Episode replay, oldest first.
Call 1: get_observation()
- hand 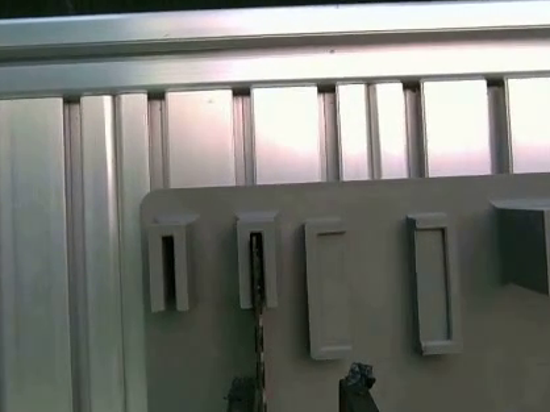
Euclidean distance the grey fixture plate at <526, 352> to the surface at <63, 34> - 25.6 cm.
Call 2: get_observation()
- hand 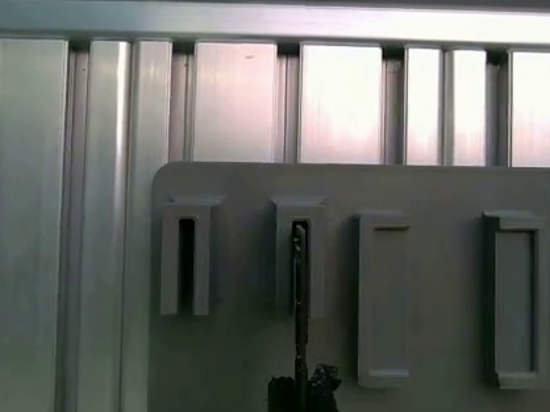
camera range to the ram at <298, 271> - 16.2 cm.
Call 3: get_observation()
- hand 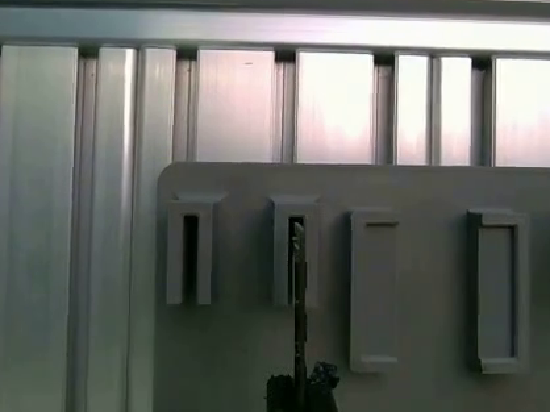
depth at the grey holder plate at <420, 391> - 20.4 cm.
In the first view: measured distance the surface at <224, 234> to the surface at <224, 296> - 2.8 cm.
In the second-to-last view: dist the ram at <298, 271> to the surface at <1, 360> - 11.8 cm.
